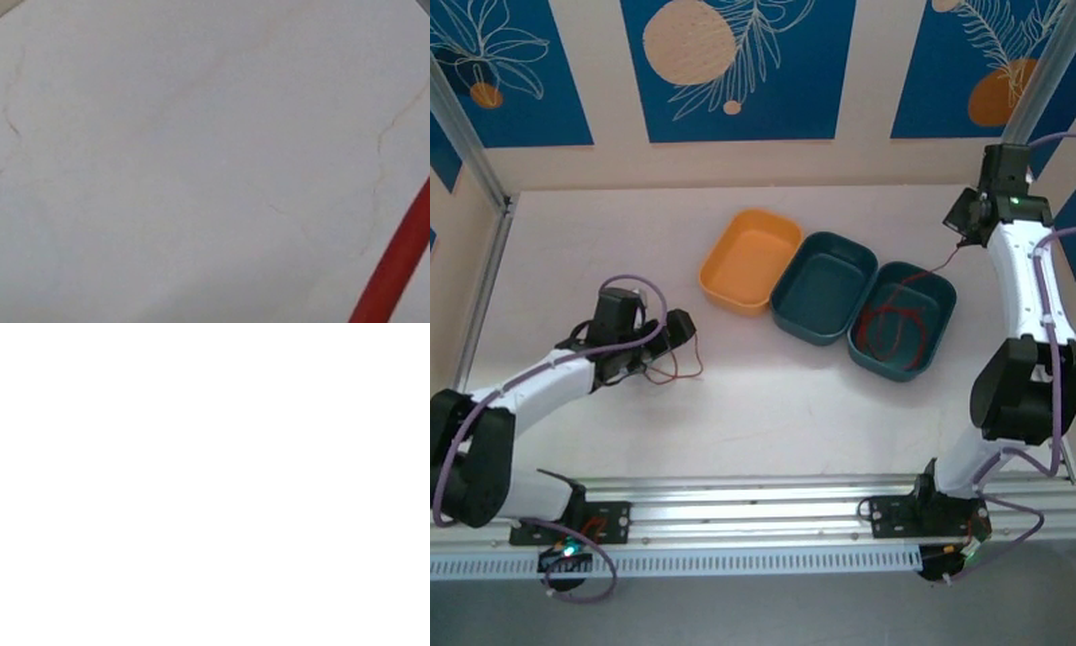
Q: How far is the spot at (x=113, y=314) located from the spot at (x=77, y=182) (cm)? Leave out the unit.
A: 8.3
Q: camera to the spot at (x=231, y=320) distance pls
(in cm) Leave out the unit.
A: 32.2
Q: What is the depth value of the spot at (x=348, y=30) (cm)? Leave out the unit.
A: 35.6
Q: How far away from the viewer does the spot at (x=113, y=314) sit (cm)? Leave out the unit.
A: 34.2
